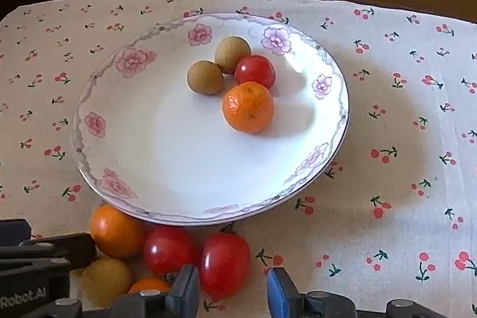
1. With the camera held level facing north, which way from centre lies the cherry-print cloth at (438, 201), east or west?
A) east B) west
A) east
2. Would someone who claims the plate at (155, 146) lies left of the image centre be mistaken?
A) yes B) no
B) no
